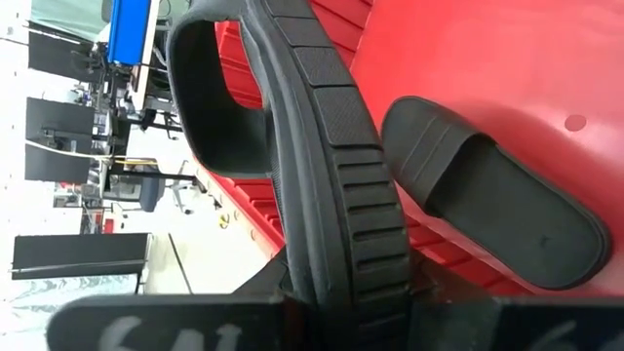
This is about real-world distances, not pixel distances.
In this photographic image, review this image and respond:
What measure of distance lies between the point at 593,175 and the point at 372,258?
0.289 metres

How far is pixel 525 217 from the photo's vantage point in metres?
0.251

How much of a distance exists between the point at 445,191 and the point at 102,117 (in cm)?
296.9

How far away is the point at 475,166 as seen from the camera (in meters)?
0.272

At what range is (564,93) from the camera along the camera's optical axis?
0.279 m

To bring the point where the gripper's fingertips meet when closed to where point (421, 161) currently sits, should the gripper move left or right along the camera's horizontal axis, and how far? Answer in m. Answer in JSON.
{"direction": "right", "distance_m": 0.088}

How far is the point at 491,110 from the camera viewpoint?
327mm

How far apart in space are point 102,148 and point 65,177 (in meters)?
0.369

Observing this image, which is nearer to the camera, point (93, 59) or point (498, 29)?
point (498, 29)

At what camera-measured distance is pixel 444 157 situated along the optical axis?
0.270m

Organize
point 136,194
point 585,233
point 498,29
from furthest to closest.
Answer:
1. point 136,194
2. point 498,29
3. point 585,233

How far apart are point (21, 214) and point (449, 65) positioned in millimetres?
4020

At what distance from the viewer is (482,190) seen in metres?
0.276

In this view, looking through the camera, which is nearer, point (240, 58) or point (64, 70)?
point (240, 58)

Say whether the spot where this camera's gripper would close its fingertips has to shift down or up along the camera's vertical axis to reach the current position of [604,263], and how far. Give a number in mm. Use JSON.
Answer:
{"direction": "down", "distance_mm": 39}

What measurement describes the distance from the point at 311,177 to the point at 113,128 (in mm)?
2948

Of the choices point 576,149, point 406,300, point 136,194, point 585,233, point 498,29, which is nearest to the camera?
point 406,300

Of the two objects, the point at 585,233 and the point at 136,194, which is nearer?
the point at 585,233

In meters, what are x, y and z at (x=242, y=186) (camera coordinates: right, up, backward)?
(-0.068, -0.007, -0.300)

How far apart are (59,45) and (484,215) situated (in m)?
3.453

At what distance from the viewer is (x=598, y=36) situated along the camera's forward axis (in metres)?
0.265

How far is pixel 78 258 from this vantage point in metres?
2.860

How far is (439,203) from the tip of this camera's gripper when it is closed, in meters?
0.208

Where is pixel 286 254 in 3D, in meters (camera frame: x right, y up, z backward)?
(-0.007, -0.018, -0.076)

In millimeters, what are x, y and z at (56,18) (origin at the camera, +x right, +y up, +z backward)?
(-1981, 1236, -2399)

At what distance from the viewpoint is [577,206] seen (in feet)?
0.730

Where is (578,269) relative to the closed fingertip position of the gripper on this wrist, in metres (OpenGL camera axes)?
(0.175, -0.044, -0.109)
